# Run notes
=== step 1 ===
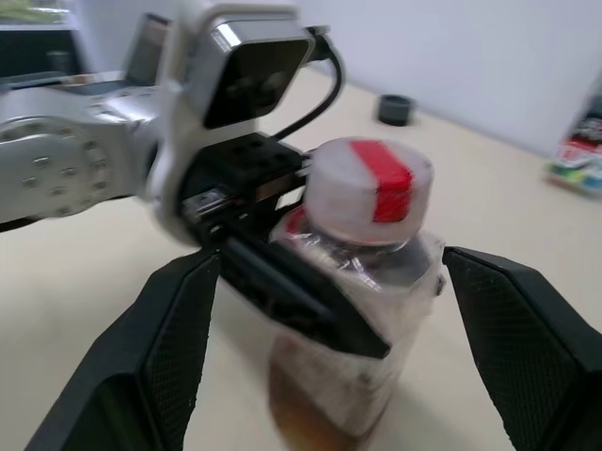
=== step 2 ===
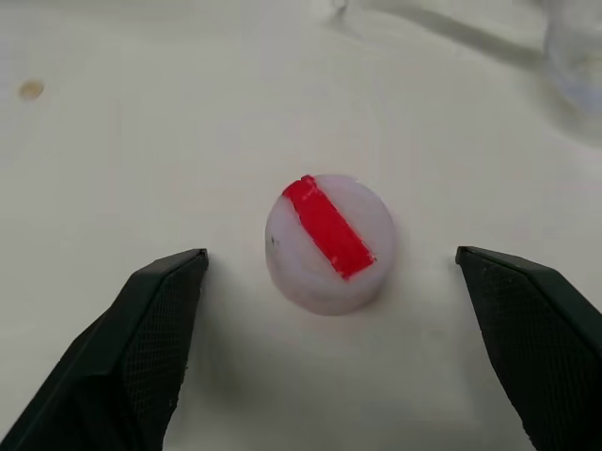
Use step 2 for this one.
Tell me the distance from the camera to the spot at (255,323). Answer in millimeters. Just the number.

100

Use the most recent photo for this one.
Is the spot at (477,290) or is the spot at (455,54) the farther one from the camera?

spot at (455,54)

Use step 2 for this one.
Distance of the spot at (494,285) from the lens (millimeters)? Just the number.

83

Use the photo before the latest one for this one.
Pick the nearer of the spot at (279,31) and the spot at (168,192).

spot at (279,31)

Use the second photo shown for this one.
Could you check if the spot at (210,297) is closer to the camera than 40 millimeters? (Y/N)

N.

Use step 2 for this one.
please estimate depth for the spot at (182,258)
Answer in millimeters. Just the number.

86

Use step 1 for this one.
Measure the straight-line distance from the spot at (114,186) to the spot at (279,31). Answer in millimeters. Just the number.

132

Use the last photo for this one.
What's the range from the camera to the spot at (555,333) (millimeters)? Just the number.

64

